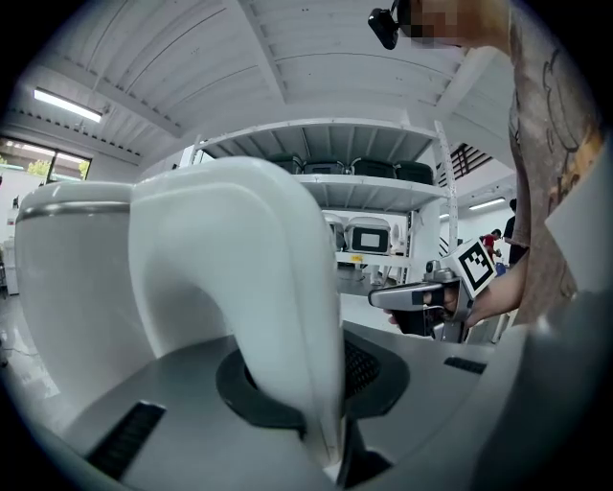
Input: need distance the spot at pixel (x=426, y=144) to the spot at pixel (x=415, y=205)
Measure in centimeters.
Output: 48.3 cm.
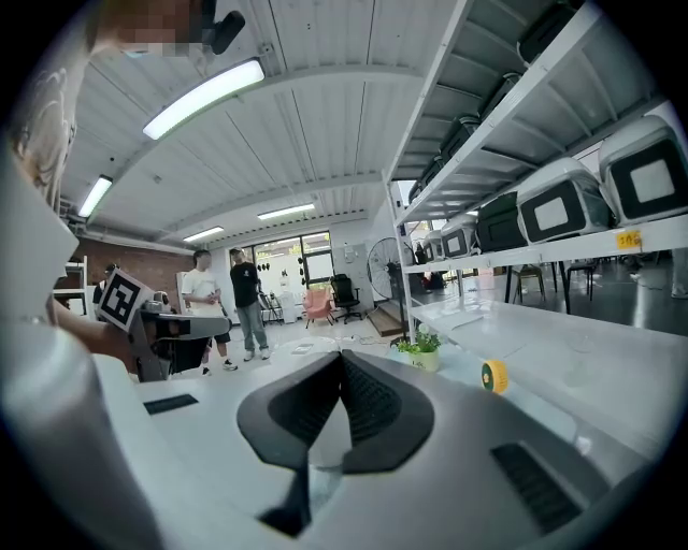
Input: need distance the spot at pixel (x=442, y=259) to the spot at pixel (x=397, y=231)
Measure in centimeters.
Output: 51.2 cm.
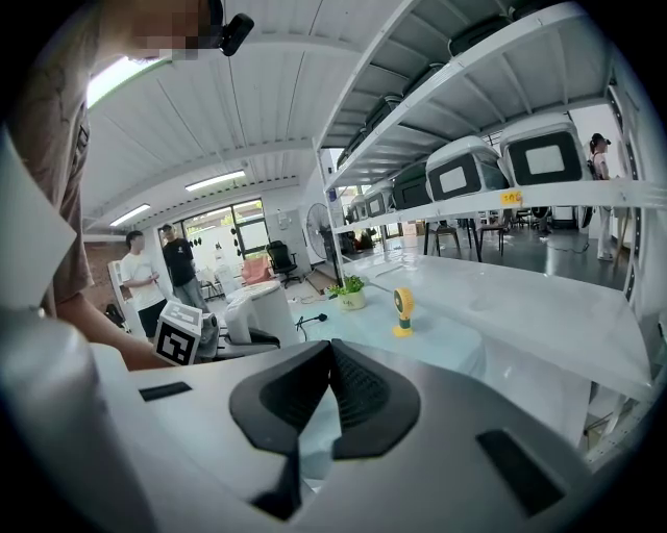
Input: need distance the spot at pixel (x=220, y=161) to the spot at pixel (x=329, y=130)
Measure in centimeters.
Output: 235.1 cm.
